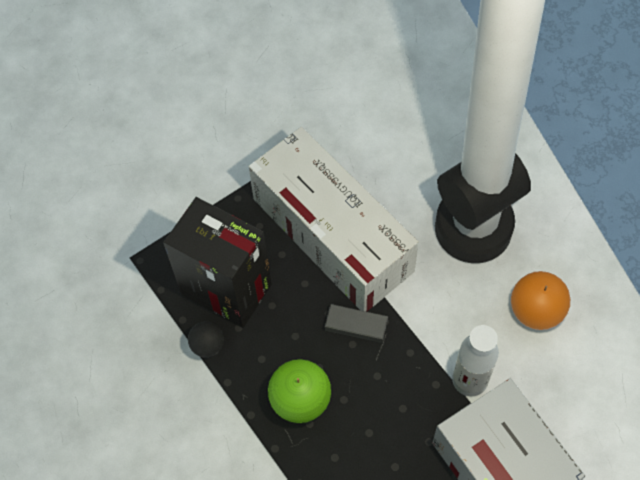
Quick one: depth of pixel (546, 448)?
That's 1.2 meters.

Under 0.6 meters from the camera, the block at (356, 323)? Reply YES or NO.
NO.

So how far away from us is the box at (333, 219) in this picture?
About 1.3 meters from the camera.

